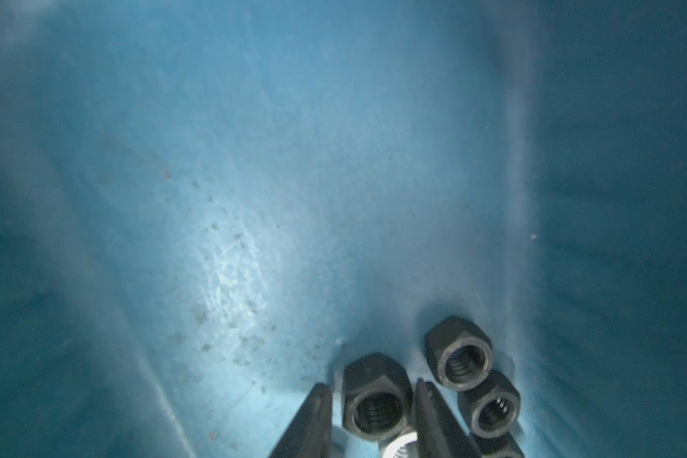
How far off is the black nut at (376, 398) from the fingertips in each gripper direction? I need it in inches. 0.0 in to the left, 0.2 in down, 0.0 in forward.
